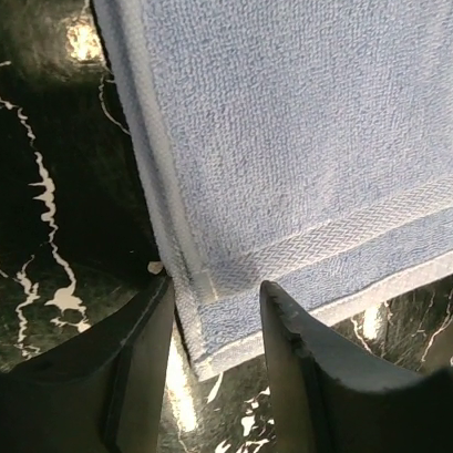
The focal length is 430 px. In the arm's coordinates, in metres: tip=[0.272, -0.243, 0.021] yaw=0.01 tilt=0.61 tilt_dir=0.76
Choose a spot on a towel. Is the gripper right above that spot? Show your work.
Towel: at (332, 120)
Spot straight below the gripper: (209, 285)
Error right in the image ≈ 0.045 m
Error up in the image ≈ 0.056 m
Image right, in the arm's axes = (cos(yaw), sin(yaw)) = (cos(0.01), sin(0.01)) = (1.000, 0.010)
Image up, in the arm's axes = (-sin(yaw), cos(yaw)) = (-0.010, 1.000)
Move = error right × image right + error up × image up = 0.045 × (1.000, 0.010) + 0.056 × (-0.010, 1.000) = (0.044, 0.056) m
Goal = tip + move = (0.272, -0.243) + (0.044, 0.056) = (0.316, -0.187) m
Distance to move = √(0.044² + 0.056²) = 0.071 m
Lined up (within 0.02 m)? 0.071 ≥ 0.02, so no
